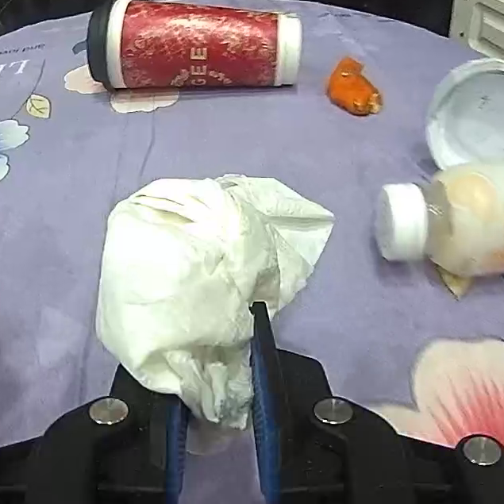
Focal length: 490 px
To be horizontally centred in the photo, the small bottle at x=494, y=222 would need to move left.
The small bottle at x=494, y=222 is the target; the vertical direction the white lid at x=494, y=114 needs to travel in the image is down.
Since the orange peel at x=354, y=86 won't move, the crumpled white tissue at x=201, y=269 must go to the right in the image to meet it.
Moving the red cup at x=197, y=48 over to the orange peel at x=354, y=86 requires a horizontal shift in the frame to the right.
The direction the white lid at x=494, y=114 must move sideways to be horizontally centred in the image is left.
